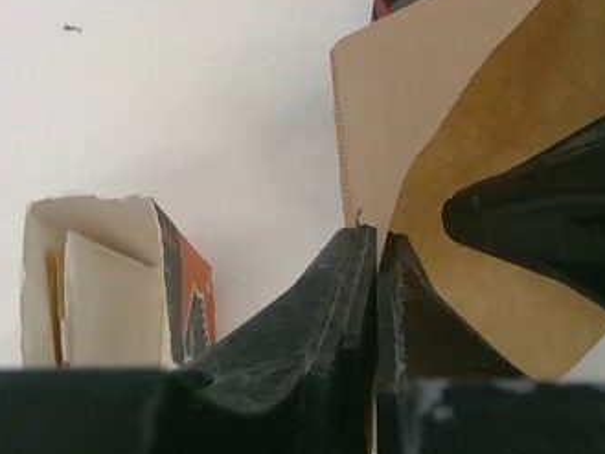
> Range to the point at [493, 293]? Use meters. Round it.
0.16
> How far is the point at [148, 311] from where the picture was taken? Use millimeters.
371
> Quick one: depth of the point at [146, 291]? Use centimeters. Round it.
37
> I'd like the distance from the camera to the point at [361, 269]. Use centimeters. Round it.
12
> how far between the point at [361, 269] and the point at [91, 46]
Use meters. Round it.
0.42
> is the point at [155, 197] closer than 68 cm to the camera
yes
